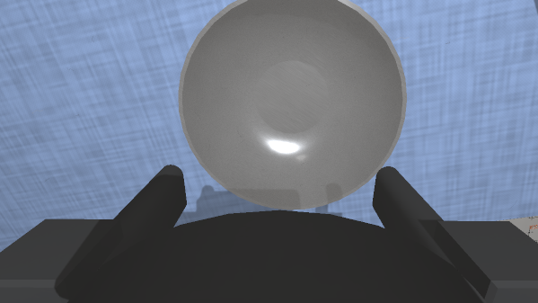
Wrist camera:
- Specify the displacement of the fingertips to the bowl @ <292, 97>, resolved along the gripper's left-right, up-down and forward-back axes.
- right by 1.1 centimeters; up by 1.5 centimeters; forward by 14.8 centimeters
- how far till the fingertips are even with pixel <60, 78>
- 16.1 centimeters
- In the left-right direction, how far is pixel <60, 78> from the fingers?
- left by 20.9 centimeters
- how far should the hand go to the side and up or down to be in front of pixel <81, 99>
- left by 19.4 centimeters; up by 1.1 centimeters
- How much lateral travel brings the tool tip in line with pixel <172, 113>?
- left by 10.6 centimeters
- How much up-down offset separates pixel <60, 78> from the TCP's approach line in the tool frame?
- up by 3.1 centimeters
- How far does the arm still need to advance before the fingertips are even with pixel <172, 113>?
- 15.8 centimeters
